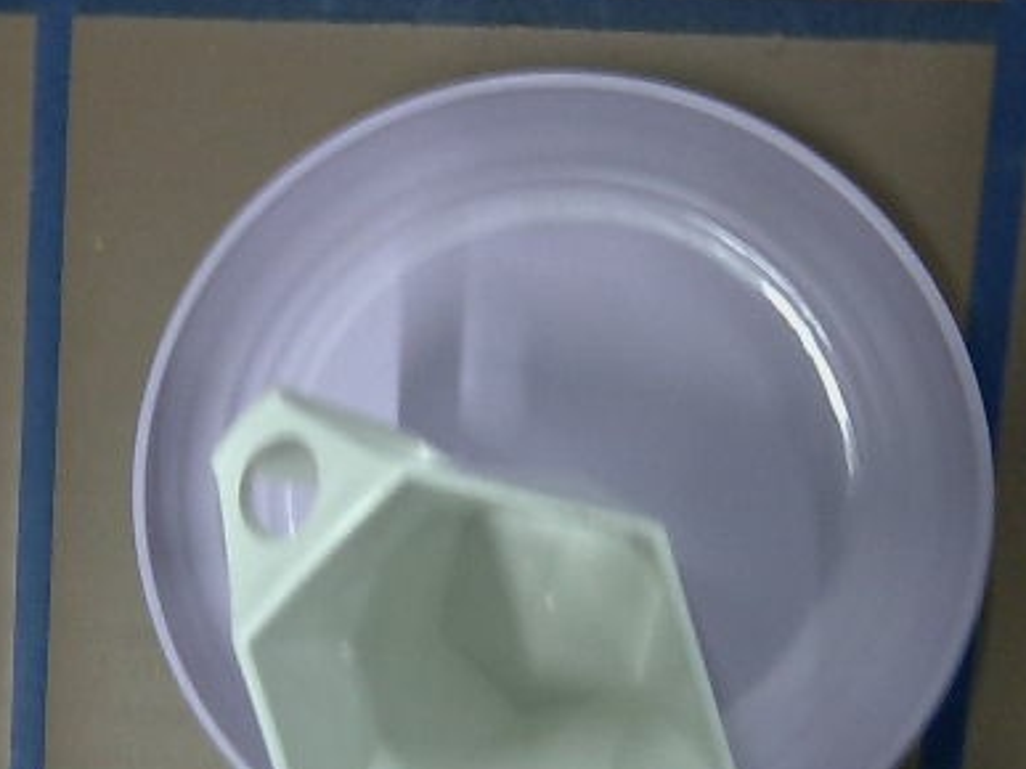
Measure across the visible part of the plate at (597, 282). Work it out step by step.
True span ≈ 19.9 cm
Edges: (157, 350), (980, 597)
Span in pixels = √((980 - 157)² + (597 - 350)²) = 859 px
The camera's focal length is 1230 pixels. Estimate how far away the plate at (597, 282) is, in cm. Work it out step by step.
Distance from the camera = focal length × true span / span in pixels = 1230 × 19.9 / 859 = 28.5 cm
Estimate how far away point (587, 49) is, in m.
0.297
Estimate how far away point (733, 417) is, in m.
0.294
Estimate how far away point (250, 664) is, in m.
0.213
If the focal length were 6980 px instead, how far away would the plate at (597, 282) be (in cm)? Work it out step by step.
Distance from the camera = focal length × true span / span in pixels = 6980 × 19.9 / 859 = 161.7 cm
